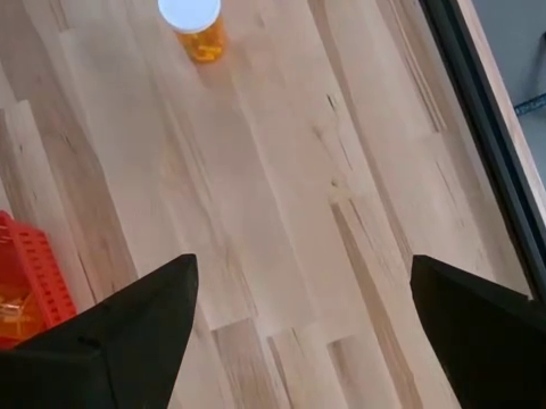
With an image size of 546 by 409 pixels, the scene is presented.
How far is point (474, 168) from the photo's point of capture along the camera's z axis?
323 mm

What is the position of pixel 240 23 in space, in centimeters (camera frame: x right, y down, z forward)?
(-2.9, -16.3, 33.2)

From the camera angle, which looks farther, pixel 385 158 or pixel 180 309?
pixel 385 158

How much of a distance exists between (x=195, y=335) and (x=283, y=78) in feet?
0.783

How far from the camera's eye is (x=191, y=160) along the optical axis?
0.326 m

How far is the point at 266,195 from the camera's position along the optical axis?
324 millimetres

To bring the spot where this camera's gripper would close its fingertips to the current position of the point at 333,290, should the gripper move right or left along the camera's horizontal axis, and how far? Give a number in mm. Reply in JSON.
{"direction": "right", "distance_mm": 42}

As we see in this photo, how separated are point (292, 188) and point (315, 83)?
0.096 m

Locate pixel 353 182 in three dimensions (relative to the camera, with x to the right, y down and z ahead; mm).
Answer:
(70, -19, 324)

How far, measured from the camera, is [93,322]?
6.5 cm

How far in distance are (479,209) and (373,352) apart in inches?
6.12

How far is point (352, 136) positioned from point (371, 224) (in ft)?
0.259

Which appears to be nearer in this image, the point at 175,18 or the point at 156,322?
the point at 156,322

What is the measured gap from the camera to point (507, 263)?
319mm

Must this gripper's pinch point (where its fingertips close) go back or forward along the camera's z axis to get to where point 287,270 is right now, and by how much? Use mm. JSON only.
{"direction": "forward", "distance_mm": 212}

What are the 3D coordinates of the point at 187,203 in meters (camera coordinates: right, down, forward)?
(-0.075, -0.001, 0.324)

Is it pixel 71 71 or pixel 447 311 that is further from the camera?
pixel 71 71

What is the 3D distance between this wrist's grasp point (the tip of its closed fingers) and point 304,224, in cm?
21.4

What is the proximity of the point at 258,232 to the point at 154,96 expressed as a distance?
0.153 metres

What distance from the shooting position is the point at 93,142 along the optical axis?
1.073 feet

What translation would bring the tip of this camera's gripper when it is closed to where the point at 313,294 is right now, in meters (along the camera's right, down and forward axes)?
(0.024, 0.059, 0.210)

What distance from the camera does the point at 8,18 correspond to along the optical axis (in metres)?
0.333

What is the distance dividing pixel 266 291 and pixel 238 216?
0.228 ft

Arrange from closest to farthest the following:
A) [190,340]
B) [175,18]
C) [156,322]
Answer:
1. [156,322]
2. [175,18]
3. [190,340]

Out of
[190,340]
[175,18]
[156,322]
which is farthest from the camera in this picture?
[190,340]

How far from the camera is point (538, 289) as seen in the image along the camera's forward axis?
1.018ft

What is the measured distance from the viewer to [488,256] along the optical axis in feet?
1.049
